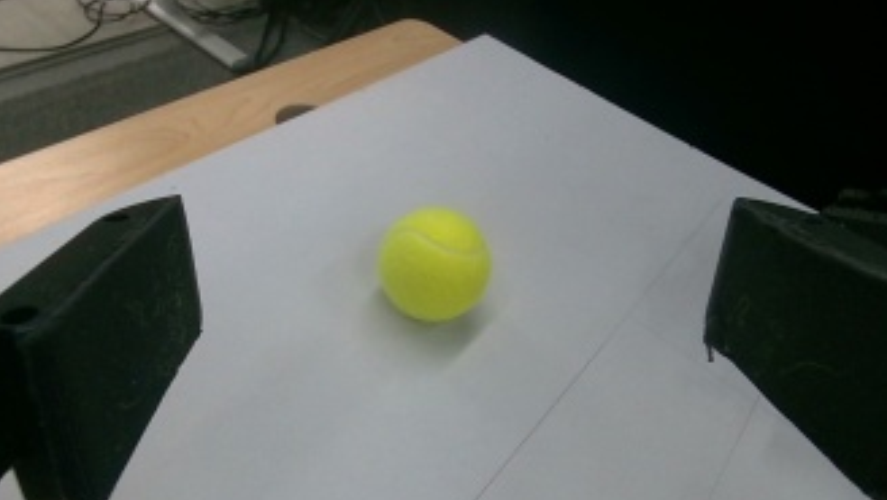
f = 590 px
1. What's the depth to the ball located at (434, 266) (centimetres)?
31.9 cm.
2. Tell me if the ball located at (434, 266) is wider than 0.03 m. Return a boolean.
True
